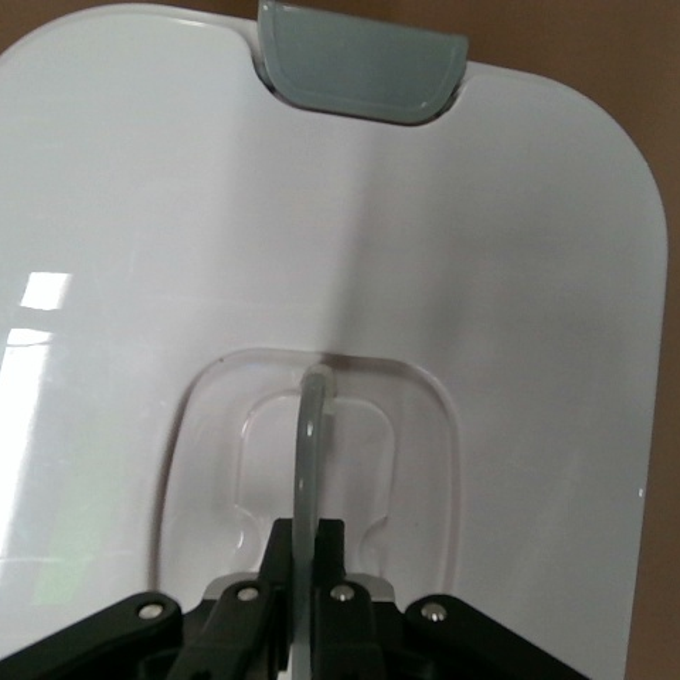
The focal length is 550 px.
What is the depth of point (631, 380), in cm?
20.6
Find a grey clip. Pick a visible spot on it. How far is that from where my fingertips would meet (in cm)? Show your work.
Where the fingertips would meet: at (307, 553), depth ≈ 16.4 cm
Grey clip: at (329, 63), depth ≈ 18.5 cm
Forward = object depth - fingertip depth = 18.5 - 16.4 = 2.1 cm
Right of the fingertips ≈ 0.6 cm
Down from the fingertips ≈ -15.8 cm
Straight-line distance = sqrt(forward^2 + right^2 + down^2) = sqrt(2.1^2 + 0.6^2 + (-15.8)^2) = 16.0 cm
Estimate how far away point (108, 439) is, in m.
0.181
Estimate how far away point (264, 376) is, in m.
0.191
